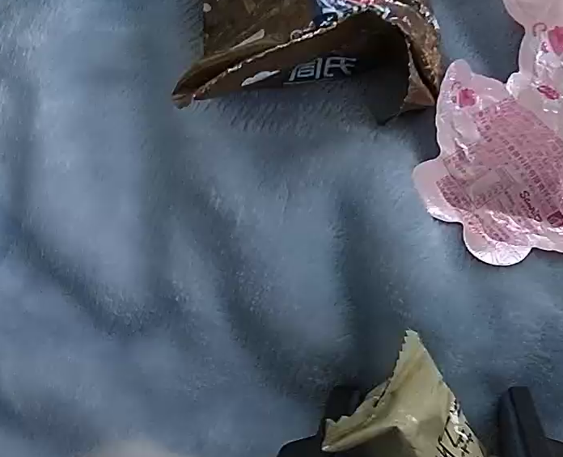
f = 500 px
**Question:** Give me the range from the camera to the spot at (77, 324). Report lengths in cm.
**Answer:** About 10.8 centimeters.

**Question:** Depth to the spot at (398, 74), please. Report lengths in cm.
**Answer:** About 13.2 centimeters.

**Question:** Measure the straight-line distance from the spot at (354, 423) to the spot at (183, 332). Report lengths in cm.
**Answer:** About 4.3 centimeters.

**Question:** Distance of the spot at (354, 423) from the lens, in cm?
**Answer:** About 9.0 centimeters.

**Question:** I need to know: is the spot at (274, 227) over 9 centimeters from the camera? Answer yes or no.
**Answer:** Yes.

**Question:** distance camera the spot at (28, 449)
Report lengths in cm.
**Answer:** About 9.5 centimeters.

**Question:** Calculate the distance from the spot at (28, 449) to the spot at (274, 242). Report lengths in cm.
**Answer:** About 7.6 centimeters.

